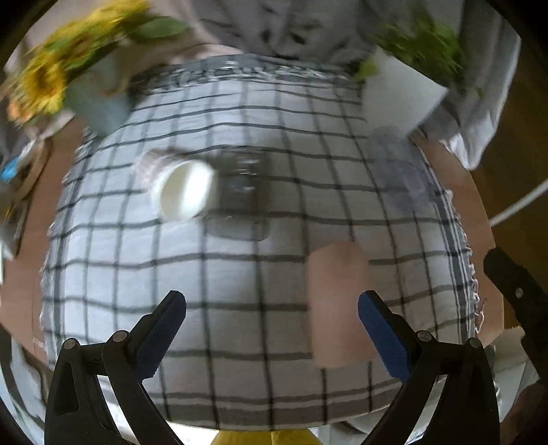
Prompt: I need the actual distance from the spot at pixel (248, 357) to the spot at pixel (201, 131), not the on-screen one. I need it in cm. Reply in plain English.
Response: Best guess: 31.7 centimeters.

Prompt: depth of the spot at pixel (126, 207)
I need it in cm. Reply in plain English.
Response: Somewhere near 23.6 centimeters.

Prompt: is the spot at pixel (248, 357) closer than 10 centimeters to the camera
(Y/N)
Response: N.

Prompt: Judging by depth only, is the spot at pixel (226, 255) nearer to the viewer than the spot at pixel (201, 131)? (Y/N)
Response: Y.

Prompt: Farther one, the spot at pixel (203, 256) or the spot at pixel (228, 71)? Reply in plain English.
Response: That would be the spot at pixel (228, 71).

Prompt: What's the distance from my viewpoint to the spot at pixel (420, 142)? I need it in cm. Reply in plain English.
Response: It's roughly 33.2 centimeters from the lens.

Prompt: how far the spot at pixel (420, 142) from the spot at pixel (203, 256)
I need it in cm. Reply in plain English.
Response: About 46.0 centimeters apart.

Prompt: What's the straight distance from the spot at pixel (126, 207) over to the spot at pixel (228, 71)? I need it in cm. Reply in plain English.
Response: It's about 33.3 centimeters.

